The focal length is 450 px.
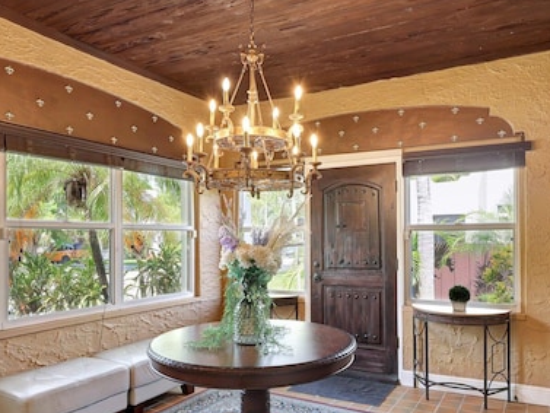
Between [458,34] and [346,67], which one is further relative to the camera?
[346,67]

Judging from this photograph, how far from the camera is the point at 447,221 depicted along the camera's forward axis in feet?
12.8

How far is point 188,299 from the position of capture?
445 centimetres

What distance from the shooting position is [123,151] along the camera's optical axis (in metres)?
3.89

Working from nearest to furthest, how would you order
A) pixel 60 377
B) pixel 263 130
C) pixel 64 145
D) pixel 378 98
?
pixel 263 130, pixel 60 377, pixel 64 145, pixel 378 98

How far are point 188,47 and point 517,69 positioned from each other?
262 centimetres

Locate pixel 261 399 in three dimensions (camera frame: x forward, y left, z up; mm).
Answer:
(2408, 71, -1072)

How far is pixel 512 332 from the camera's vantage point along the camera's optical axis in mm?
3478

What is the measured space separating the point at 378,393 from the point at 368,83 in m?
2.80

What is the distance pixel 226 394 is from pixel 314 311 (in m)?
1.24

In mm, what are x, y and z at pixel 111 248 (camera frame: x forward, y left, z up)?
(3801, 1352, -365)

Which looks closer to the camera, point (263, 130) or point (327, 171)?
point (263, 130)

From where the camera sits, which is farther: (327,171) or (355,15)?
(327,171)

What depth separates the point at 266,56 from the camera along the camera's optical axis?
3784mm

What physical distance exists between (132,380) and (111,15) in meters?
2.52

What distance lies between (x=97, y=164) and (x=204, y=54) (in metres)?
1.23

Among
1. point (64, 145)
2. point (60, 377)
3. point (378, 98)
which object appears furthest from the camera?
point (378, 98)

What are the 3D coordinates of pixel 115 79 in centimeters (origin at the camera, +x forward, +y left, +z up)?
(392, 131, 104)

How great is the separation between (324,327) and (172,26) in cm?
235

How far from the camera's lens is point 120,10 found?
315 cm

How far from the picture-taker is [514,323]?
3483 mm

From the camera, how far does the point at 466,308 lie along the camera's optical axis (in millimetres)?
3539

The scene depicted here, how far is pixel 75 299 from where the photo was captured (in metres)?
3.51
